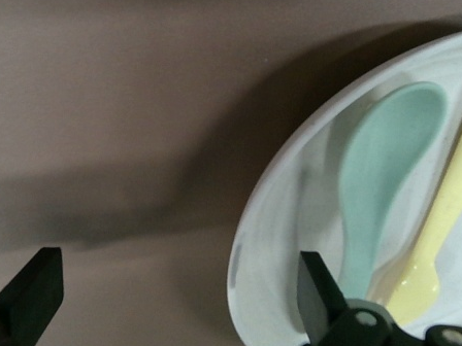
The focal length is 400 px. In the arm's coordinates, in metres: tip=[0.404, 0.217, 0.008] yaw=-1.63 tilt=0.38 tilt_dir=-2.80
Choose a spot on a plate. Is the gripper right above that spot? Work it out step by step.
Plate: at (291, 215)
Where the gripper would land: (178, 253)
Offset right in the image ≈ 0.050 m
Offset up in the image ≈ 0.014 m
Image right, in the arm's axes = (cos(yaw), sin(yaw)) = (cos(-1.63), sin(-1.63)) = (-0.059, -0.998)
Image up, in the arm's axes = (-sin(yaw), cos(yaw)) = (0.998, -0.059)
Move = offset right × image right + offset up × image up = 0.050 × (-0.059, -0.998) + 0.014 × (0.998, -0.059) = (0.011, -0.051) m
New position = tip + move = (0.404, 0.217) + (0.011, -0.051) = (0.415, 0.166) m
Distance to move = √(0.011² + (-0.051)²) = 0.052 m
Lined up (within 0.02 m)? 0.052 ≥ 0.02, so no
